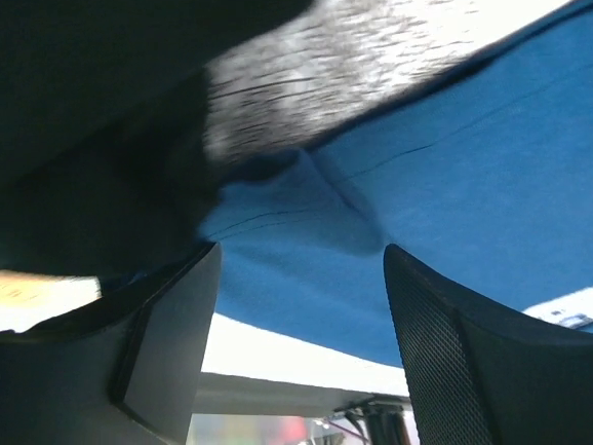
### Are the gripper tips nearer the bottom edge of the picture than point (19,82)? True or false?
true

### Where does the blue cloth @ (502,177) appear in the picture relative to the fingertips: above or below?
above

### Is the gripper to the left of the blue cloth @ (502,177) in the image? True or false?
true

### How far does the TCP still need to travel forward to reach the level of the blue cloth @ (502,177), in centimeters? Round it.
2 centimeters

